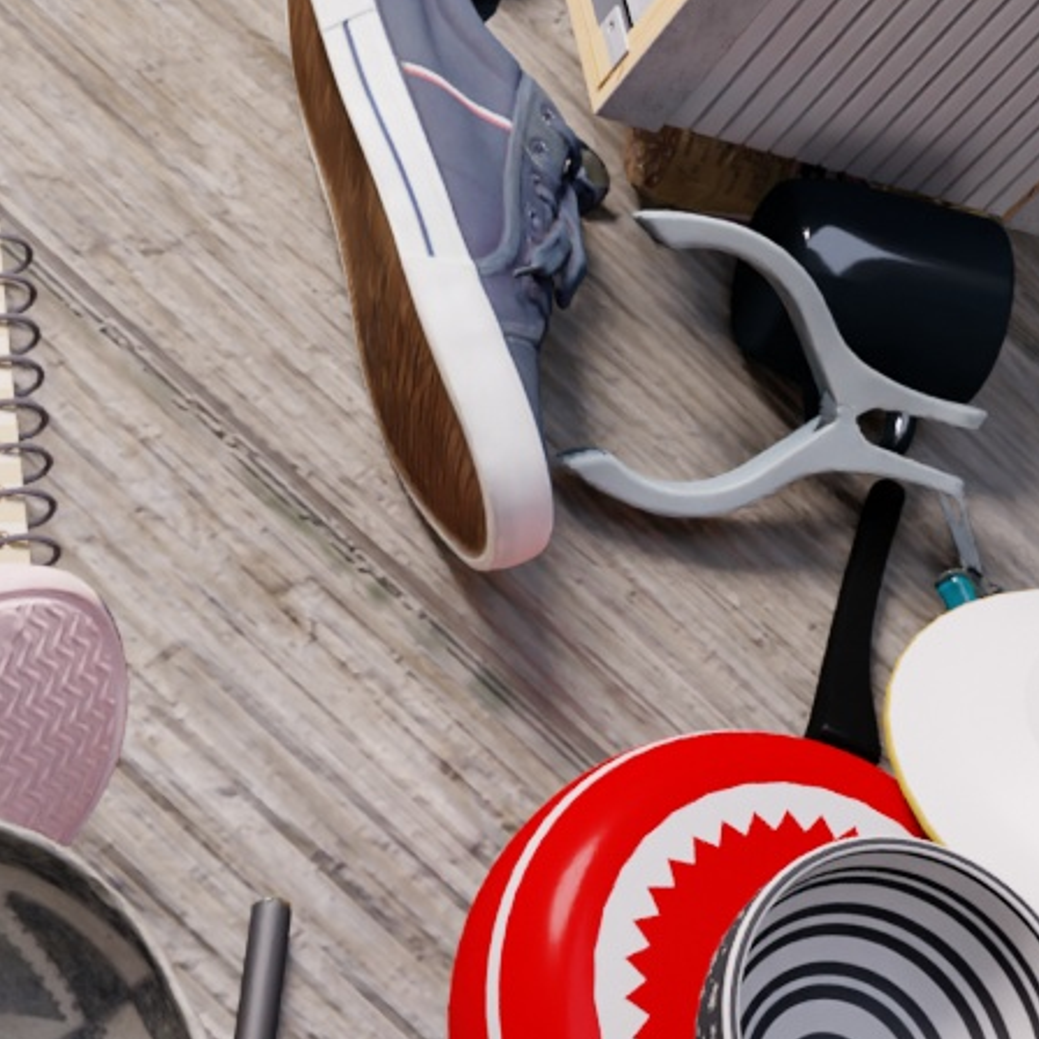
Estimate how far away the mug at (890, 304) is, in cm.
87.9
